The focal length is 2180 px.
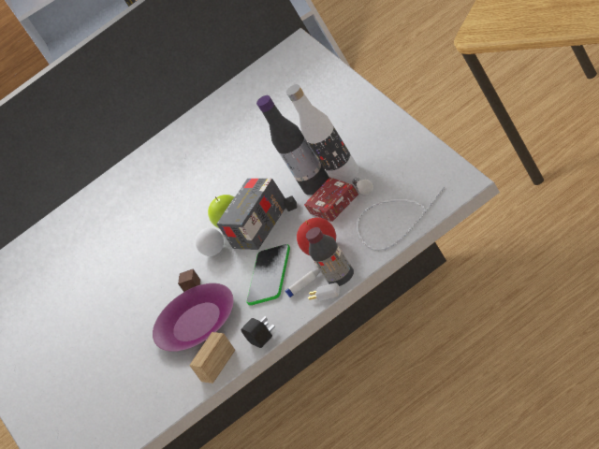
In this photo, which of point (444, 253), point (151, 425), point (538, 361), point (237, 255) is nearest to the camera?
point (151, 425)

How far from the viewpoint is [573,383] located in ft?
15.550

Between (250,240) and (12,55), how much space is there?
3.929ft

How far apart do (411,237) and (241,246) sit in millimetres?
394

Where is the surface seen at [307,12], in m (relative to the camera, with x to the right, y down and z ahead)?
(0.022, -0.576, 5.933)

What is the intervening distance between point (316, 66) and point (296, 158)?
451 millimetres

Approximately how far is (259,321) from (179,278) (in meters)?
0.302

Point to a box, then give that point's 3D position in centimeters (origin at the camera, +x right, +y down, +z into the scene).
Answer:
(331, 199), at (6.3, -4.8, 424.8)

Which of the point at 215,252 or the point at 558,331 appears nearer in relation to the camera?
the point at 215,252

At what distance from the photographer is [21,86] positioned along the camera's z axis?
4.624 m

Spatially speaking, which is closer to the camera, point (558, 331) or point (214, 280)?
point (214, 280)

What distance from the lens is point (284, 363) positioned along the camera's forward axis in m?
5.180

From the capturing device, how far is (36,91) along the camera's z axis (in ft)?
15.182

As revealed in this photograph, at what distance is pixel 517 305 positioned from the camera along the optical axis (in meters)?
5.016

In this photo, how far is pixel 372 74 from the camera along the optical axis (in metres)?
6.005

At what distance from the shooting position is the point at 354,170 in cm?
431.2

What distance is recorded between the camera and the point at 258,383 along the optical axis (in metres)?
5.173

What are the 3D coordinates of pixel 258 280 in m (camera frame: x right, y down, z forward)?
(-0.078, 0.107, 4.204)
